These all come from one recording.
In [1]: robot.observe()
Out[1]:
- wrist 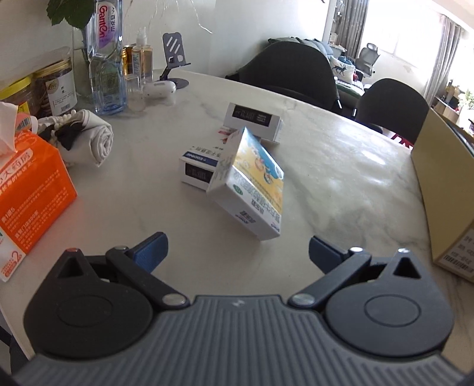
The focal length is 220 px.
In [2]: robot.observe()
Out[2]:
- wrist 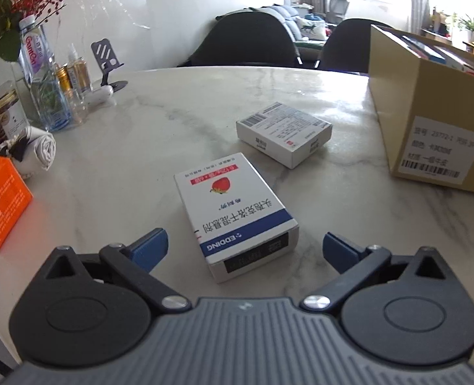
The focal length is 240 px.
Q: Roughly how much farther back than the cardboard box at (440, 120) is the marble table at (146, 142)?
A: 14.4 cm.
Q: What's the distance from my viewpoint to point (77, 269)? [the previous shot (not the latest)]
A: 7.3 cm.
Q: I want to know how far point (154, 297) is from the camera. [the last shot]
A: 6.7 cm.
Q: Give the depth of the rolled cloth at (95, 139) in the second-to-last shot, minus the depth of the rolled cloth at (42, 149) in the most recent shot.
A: -3.7 cm.
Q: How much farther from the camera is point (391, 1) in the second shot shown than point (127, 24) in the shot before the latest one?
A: 221.3 cm.
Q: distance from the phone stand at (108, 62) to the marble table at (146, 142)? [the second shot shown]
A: 32.0 cm.
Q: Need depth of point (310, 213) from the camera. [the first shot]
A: 22.1 cm.
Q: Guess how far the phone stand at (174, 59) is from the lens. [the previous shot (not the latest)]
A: 41.0 cm.
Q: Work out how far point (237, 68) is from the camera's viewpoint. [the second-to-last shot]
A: 100.3 cm.
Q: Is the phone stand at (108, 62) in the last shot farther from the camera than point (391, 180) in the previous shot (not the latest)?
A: Yes.
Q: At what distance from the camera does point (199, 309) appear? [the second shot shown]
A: 6.2 cm.
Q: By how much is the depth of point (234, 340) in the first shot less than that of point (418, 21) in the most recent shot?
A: 257.8 cm.
